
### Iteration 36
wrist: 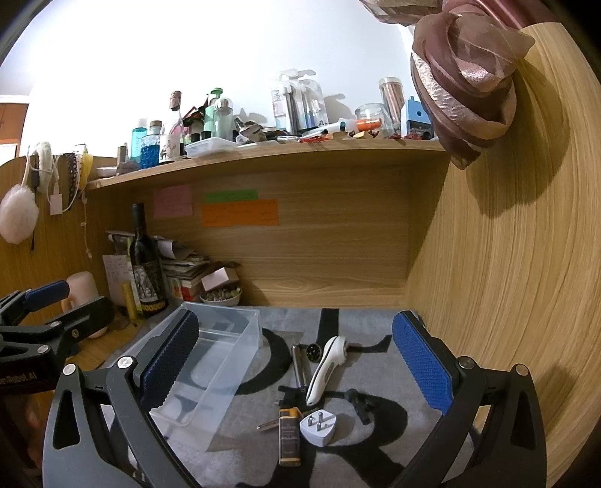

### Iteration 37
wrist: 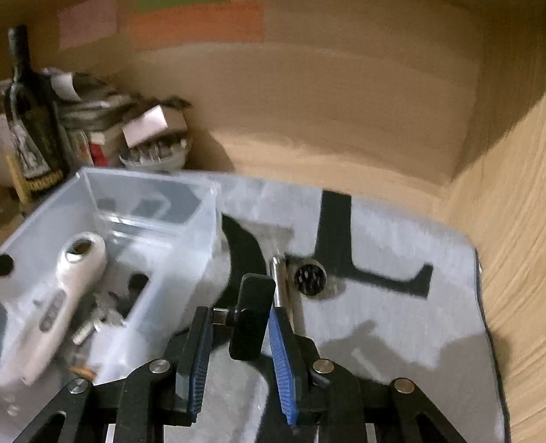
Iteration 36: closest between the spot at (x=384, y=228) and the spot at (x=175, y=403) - The spot at (x=175, y=403).

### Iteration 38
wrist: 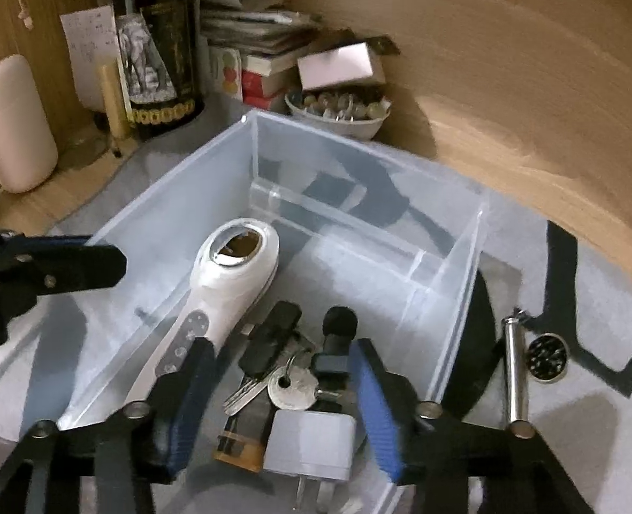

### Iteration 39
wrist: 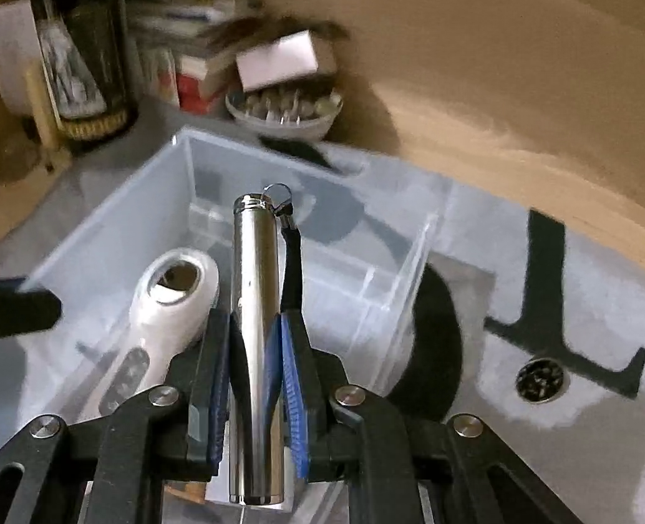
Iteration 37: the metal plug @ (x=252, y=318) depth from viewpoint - 12 cm.
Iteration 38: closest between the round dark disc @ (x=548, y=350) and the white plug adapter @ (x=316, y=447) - The white plug adapter.
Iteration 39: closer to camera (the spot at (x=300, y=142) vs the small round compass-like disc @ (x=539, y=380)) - The small round compass-like disc @ (x=539, y=380).
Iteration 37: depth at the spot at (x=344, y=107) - 35 cm.
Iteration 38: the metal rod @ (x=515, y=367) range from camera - 18 cm.
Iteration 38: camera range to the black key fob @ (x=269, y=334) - 16 cm.
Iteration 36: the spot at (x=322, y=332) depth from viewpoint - 44 cm.
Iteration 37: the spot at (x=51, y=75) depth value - 23 cm.
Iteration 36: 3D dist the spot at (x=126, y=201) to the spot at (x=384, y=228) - 73 cm.
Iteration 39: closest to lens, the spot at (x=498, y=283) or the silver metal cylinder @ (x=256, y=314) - The silver metal cylinder @ (x=256, y=314).
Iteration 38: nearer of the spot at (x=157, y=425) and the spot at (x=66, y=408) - The spot at (x=157, y=425).
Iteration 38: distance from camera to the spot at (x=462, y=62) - 27 cm.
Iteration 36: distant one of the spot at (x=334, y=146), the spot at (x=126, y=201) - The spot at (x=126, y=201).
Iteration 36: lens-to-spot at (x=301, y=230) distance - 55 cm.
